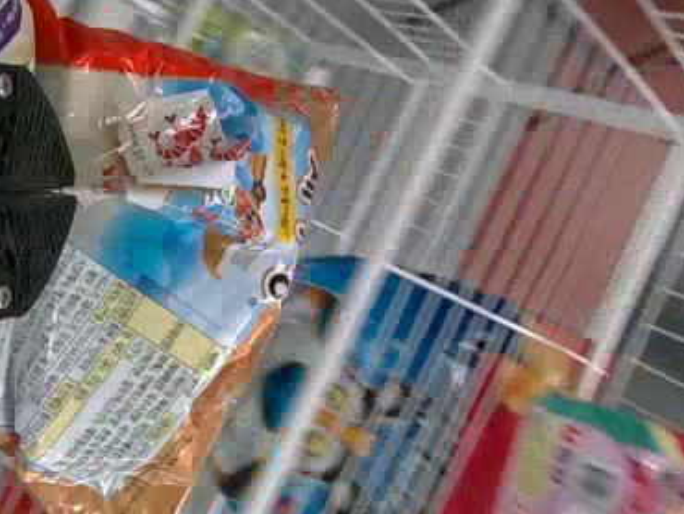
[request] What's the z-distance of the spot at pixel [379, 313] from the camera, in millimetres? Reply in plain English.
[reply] The distance from the camera to the spot at pixel [379, 313] is 538 millimetres.
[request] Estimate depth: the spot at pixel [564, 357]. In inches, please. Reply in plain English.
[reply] The range from the camera to the spot at pixel [564, 357] is 19.7 inches.
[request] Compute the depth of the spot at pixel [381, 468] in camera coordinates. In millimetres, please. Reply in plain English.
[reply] From the viewpoint of this photo, the spot at pixel [381, 468] is 519 millimetres away.
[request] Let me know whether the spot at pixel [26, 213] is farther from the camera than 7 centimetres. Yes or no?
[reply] Yes
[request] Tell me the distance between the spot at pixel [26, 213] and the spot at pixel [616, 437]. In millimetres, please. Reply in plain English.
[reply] A string stretched from the spot at pixel [26, 213] to the spot at pixel [616, 437] would measure 372 millimetres.
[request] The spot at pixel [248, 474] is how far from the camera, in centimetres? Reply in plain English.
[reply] Looking through the camera, the spot at pixel [248, 474] is about 55.1 centimetres away.
